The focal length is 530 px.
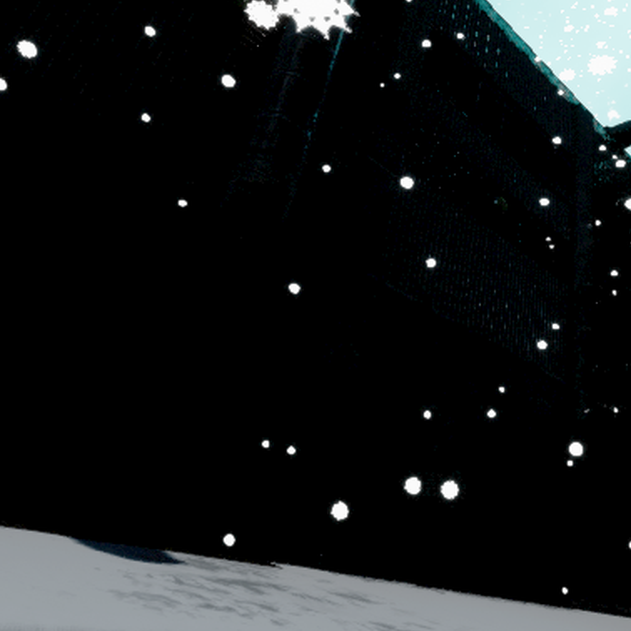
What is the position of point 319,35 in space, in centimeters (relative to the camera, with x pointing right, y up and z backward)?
(9, 448, -797)

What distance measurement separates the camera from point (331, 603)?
5507mm

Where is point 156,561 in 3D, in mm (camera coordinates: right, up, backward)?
(-1520, -2351, -5866)

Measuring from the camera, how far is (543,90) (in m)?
15.9

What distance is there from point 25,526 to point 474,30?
15037mm

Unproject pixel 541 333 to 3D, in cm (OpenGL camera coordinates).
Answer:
(600, -35, -1365)

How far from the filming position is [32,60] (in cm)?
740

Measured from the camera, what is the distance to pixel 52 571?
423cm

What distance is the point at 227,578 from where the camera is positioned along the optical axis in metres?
5.72

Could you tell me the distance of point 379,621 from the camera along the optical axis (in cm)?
506

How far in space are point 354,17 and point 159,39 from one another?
4913 mm

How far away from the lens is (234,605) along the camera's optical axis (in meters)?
4.40

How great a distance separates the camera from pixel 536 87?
15.7 metres

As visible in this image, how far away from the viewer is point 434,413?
11.0 metres

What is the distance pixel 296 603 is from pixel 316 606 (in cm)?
18
